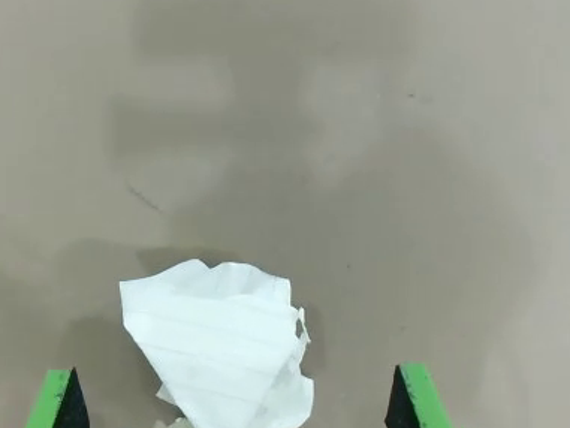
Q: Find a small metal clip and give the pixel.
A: No small metal clip in view, so I can't say.
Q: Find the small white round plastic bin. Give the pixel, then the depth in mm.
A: The camera can't see the small white round plastic bin from here.
Q: From the point at (96,234), how far is the point at (3,401)? I need it in mm.
A: 72 mm.
Q: Report the depth value at the point at (451,321). I need it in mm.
A: 165 mm.
Q: Is the camera more than 60 mm away from the paper at (216,373)? Answer yes or no.
A: Yes.
